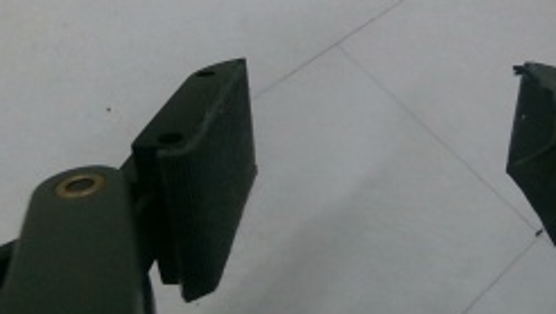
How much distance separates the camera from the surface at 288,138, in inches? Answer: Looks like 6.2 in.
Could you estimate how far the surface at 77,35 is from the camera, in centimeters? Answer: Maybe 18.7 cm.
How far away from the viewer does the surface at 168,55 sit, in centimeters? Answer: Maybe 17.9 cm.
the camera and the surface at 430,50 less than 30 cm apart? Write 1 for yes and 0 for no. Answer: 1
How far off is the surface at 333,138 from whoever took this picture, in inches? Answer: 6.2 in, roughly.
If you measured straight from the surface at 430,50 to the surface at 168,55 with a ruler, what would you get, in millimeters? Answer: I'd say 93 mm.
